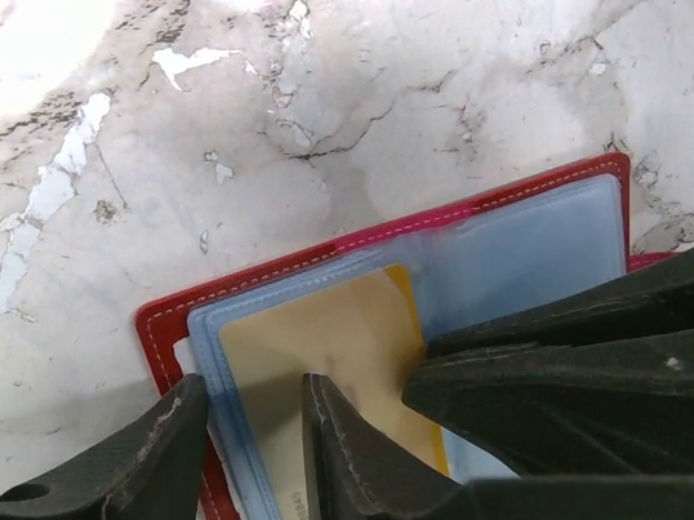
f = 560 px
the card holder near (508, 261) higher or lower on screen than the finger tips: higher
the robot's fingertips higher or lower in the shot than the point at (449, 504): higher
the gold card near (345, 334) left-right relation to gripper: right
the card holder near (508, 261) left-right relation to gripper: right
